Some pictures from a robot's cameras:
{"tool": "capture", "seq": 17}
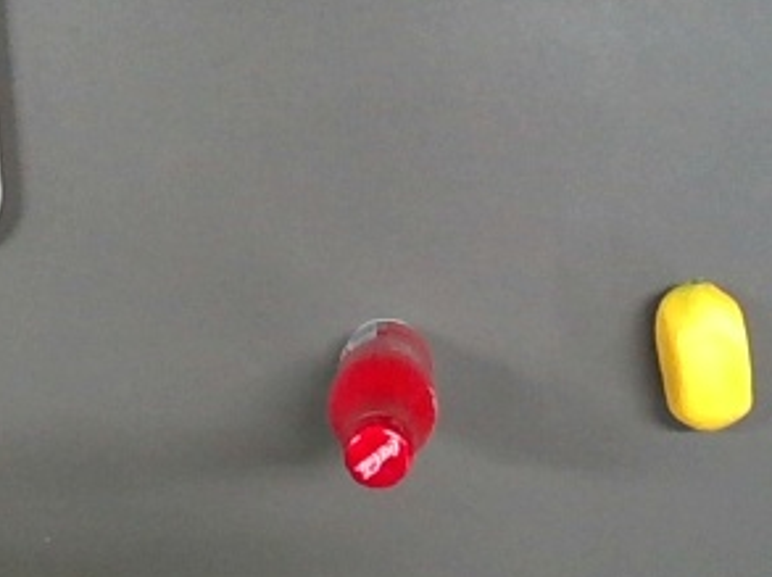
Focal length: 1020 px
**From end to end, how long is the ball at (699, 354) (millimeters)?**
80

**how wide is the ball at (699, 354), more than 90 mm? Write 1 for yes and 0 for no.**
0

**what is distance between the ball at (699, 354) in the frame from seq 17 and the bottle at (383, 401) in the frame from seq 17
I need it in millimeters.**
199

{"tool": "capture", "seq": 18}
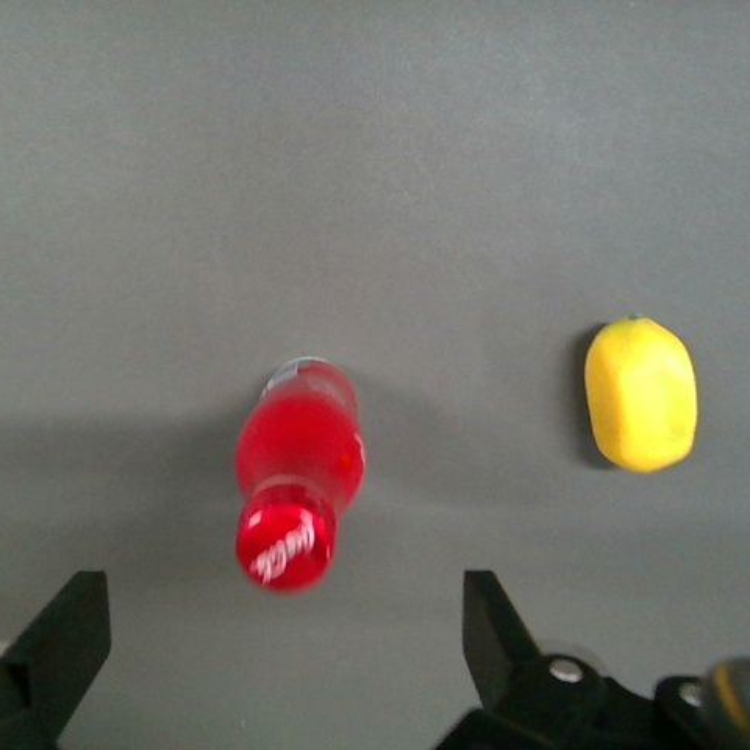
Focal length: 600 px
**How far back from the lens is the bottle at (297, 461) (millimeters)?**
195

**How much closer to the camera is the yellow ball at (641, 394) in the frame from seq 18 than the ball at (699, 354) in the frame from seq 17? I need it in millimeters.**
242

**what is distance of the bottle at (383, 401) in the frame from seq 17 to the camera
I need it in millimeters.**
436

